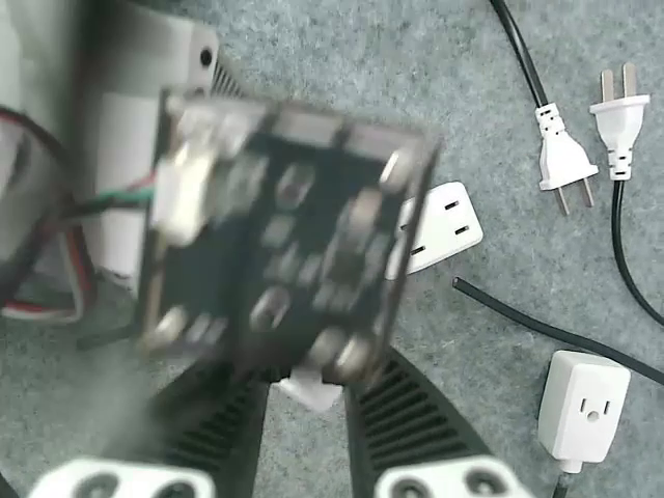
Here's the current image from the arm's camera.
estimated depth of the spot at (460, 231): 21 cm
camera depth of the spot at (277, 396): 22 cm
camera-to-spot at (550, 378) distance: 23 cm
